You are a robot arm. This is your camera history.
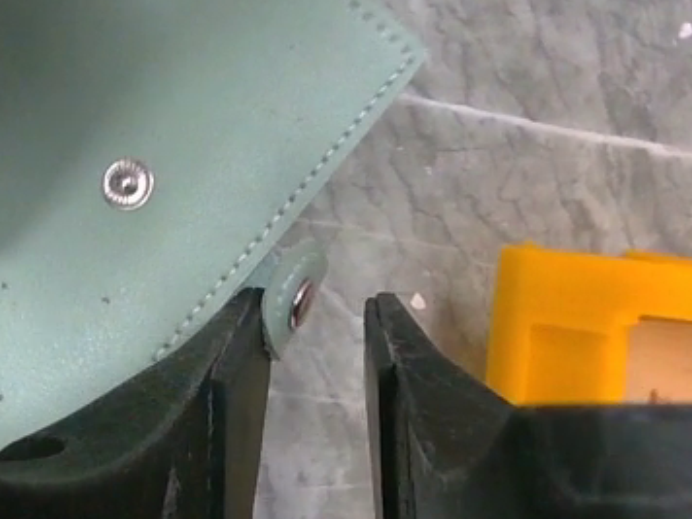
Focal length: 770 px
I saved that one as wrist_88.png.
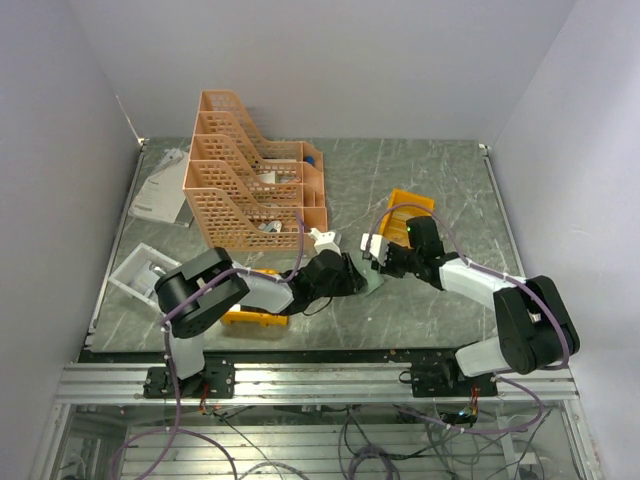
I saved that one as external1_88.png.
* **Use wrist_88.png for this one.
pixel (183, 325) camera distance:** 5.0 in.
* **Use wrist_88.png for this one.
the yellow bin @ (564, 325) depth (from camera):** 6.2 in.
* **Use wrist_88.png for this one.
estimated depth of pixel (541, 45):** 7.6 in.
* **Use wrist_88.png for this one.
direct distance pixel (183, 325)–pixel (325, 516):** 3.3 in.
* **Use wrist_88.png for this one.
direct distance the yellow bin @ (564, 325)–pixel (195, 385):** 3.5 in.
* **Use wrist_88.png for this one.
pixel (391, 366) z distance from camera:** 4.0 in.
